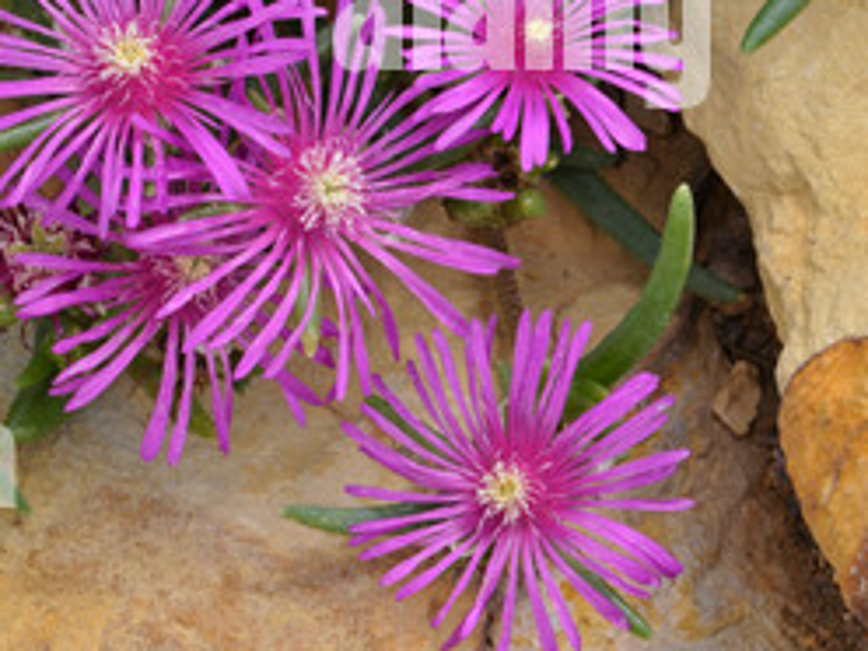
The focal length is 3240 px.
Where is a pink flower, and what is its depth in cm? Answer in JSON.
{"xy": [327, 222], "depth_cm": 45.2}
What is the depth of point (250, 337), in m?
0.473
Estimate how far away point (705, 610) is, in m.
0.501
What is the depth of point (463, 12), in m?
0.453
